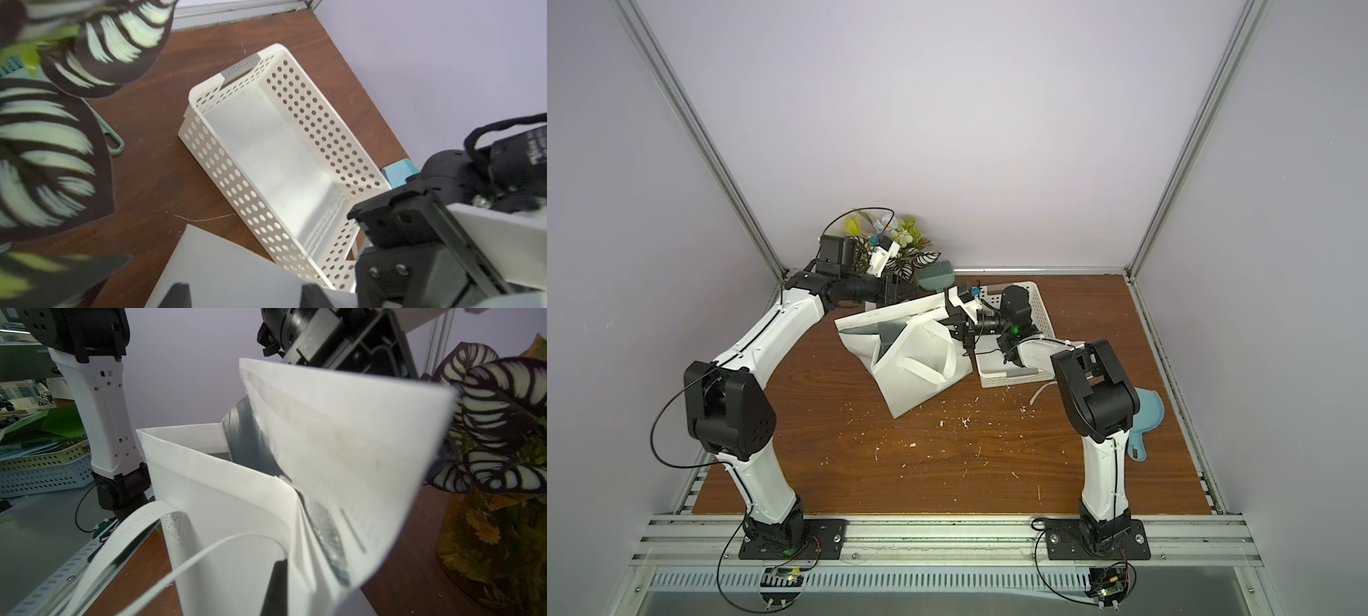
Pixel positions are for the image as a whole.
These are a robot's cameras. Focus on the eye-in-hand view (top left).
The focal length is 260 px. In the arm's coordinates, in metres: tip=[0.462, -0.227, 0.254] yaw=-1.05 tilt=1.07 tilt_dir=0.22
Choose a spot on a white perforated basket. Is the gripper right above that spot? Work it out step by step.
White perforated basket: pixel (227, 75)
Going straight down, the gripper lands at: (138, 299)
Error right in the picture ≈ 0.050 m
Error up in the picture ≈ 0.233 m
Picture right, in the arm's axes = (cos(yaw), sin(yaw)) = (cos(-1.05), sin(-1.05)) = (0.498, -0.867)
Picture up, in the arm's axes = (-sin(yaw), cos(yaw)) = (0.867, 0.498)
Move = error right × picture right + error up × picture up = 0.050 × (0.498, -0.867) + 0.233 × (0.867, 0.498) = (0.227, 0.073) m
Goal = tip + move = (0.462, -0.227) + (0.227, 0.073) = (0.689, -0.154) m
Length of the move = √(0.227² + 0.073²) = 0.238 m
Lined up (within 0.02 m)? 0.238 ≥ 0.02, so no
